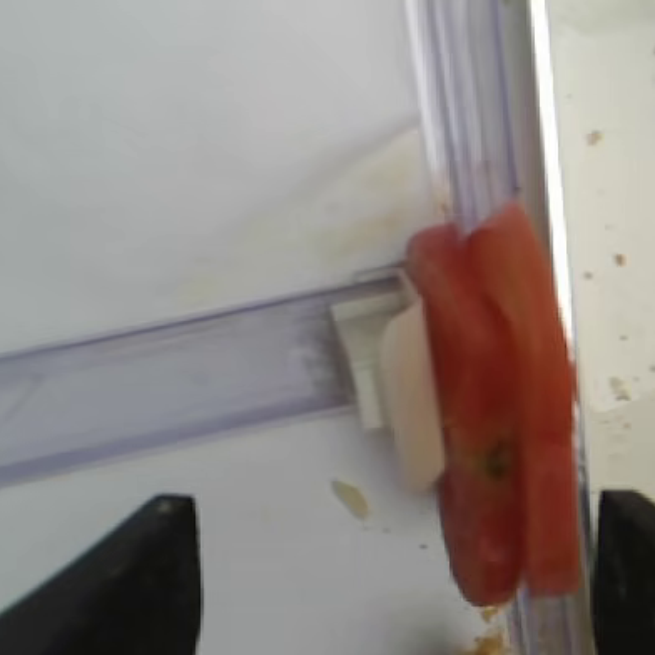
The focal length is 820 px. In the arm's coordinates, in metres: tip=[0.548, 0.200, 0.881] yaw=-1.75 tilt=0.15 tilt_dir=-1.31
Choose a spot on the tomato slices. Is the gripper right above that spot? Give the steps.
Tomato slices: at (500, 403)
Spot straight below the gripper: (356, 406)
Offset right in the picture ≈ 0.029 m
Offset up in the picture ≈ 0.004 m
Picture right, in the arm's axes = (cos(yaw), sin(yaw)) = (cos(-1.75), sin(-1.75)) = (-0.178, -0.984)
Picture up, in the arm's axes = (-sin(yaw), cos(yaw)) = (0.984, -0.178)
Move = offset right * picture right + offset up * picture up = 0.029 * (-0.178, -0.984) + 0.004 * (0.984, -0.178) = (-0.001, -0.029) m
Goal = tip + move = (0.548, 0.200) + (-0.001, -0.029) = (0.547, 0.171) m
Length of the move = sqrt((-0.001)^2 + (-0.029)^2) = 0.029 m
Lined up (within 0.02 m)? 0.029 >= 0.02, so no
